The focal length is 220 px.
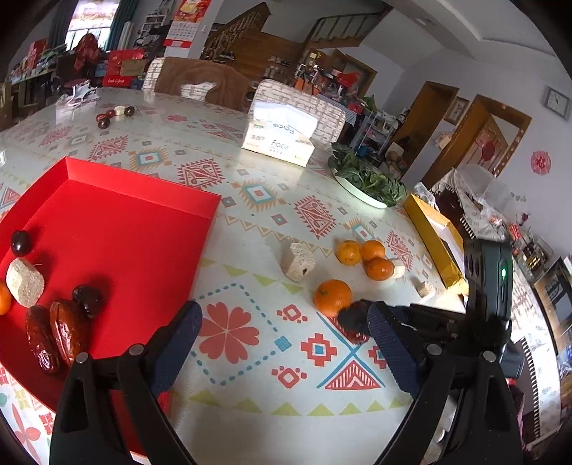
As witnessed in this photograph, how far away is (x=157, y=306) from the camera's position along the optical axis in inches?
5.85

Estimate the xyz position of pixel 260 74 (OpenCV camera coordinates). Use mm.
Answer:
(-402, -2681, 2796)

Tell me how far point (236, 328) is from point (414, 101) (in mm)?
4349

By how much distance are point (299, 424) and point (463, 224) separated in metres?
1.772

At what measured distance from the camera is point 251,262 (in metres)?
0.223

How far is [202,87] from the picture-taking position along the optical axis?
2.235 feet

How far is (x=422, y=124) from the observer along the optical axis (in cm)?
274.5

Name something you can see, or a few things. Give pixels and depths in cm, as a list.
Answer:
- yellow box (433,236): 42.8 cm
- tissue box (279,143): 39.5 cm
- red tray (150,200): 21.4 cm

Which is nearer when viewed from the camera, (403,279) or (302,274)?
(302,274)

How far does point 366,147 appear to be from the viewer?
354.9 centimetres

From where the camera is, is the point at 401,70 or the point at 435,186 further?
the point at 401,70

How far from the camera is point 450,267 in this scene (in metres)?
0.359

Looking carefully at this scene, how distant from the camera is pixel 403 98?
127.47 inches

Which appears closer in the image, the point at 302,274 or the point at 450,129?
the point at 302,274

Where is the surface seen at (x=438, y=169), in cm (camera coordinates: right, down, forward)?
(198.3, -93.5, 224.1)

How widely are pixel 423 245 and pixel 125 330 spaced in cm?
55.0

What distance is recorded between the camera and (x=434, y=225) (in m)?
0.591

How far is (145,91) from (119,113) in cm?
29.6
